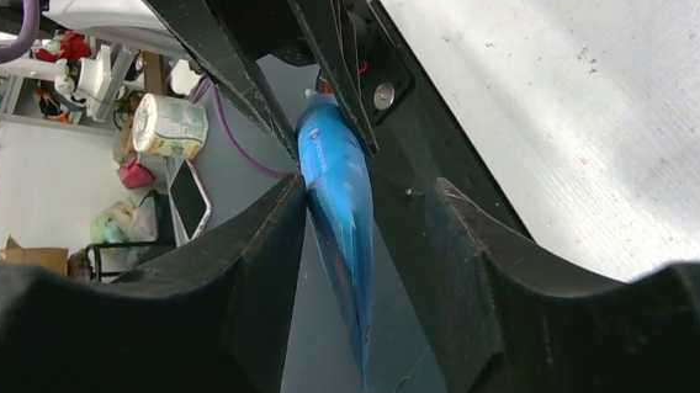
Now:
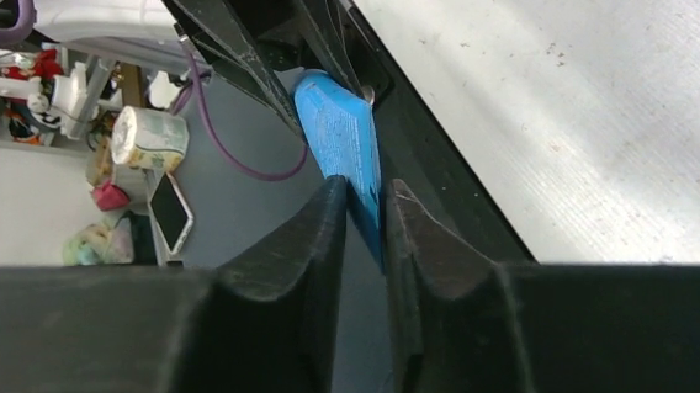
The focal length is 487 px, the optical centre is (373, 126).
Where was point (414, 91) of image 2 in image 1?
[436, 91]
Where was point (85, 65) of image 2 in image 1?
[110, 48]
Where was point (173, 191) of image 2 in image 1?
[192, 179]
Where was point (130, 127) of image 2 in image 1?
[150, 115]
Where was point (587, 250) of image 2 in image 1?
[615, 272]
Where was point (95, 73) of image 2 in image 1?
[119, 56]
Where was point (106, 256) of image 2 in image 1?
[131, 234]
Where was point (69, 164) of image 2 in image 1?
[97, 142]
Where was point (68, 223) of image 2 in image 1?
[95, 200]
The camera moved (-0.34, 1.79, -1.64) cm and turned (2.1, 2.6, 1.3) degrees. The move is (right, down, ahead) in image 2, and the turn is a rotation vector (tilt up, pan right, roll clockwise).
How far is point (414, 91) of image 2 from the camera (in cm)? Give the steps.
In image 1: (436, 91)
Lens distortion: small
With the camera's turn undone = (436, 91) rotated by (-2.1, -2.6, -1.3) degrees = (413, 108)
Disparity in y = 108 − 91 = 17 px
Pixels from centre = 108 − 126 = -18 px
Depth = (focal length × move down − pixels from centre × move ahead) ÷ disparity = (487 × 1.79 − (-18) × (-1.64)) ÷ 17 = (871.73 − 29.52) ÷ 17 = 842.21 ÷ 17 = 49.5 cm
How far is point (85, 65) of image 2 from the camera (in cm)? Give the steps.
In image 1: (110, 48)
Lens distortion: small
With the camera's turn undone = (110, 48) rotated by (-2.1, -2.6, -1.3) degrees = (81, 71)
Disparity in y = 71 − 65 = 6 px, too small to triangulate
Depth by eye ≈ 134.5 cm
